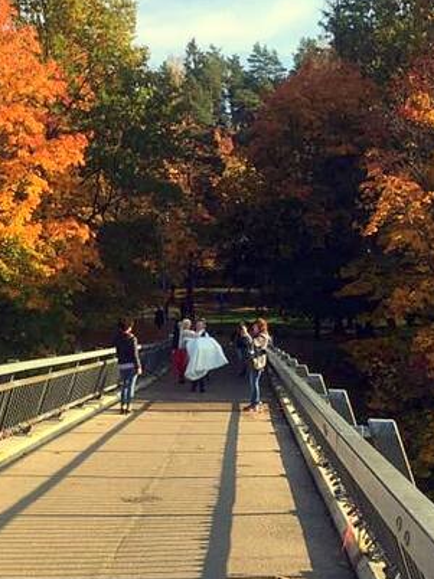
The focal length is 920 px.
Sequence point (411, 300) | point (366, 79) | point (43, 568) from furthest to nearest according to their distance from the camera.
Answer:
point (366, 79) > point (411, 300) > point (43, 568)

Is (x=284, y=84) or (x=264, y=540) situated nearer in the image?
(x=264, y=540)

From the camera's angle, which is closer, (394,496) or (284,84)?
(394,496)

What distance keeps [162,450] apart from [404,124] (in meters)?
18.6

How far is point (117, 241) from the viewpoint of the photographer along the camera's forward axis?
33.9 m

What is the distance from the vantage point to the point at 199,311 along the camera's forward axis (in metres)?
70.2

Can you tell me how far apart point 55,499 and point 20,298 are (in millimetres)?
16001

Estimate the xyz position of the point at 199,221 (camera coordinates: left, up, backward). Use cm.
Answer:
(80, 313, -4193)

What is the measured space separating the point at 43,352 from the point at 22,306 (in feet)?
7.10

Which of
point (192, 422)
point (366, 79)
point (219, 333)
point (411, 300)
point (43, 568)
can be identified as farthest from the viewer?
point (219, 333)

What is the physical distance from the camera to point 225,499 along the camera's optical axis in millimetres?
8528

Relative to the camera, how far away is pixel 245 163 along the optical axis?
136 feet

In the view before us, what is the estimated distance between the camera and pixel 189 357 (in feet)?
79.8

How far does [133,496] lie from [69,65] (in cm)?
2794

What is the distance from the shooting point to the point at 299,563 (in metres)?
6.12

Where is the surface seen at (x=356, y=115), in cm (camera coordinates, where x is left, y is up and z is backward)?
(-525, 655, -3491)

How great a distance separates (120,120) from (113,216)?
3.81 metres

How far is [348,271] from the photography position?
31.2 m

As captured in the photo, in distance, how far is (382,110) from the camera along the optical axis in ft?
103

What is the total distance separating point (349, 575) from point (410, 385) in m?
20.7

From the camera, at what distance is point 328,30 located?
49828mm

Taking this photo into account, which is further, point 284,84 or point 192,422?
point 284,84

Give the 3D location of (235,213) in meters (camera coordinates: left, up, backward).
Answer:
(-0.78, 3.22, -39.14)
